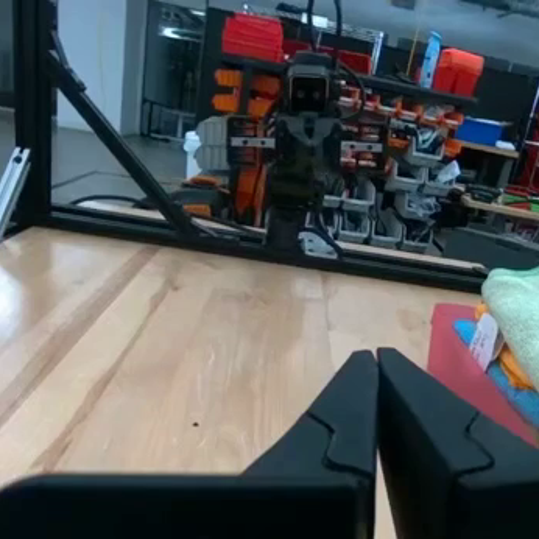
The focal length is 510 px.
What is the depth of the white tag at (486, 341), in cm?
42.5
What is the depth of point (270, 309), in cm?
59.4
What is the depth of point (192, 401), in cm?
39.9
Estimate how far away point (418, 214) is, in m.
2.446
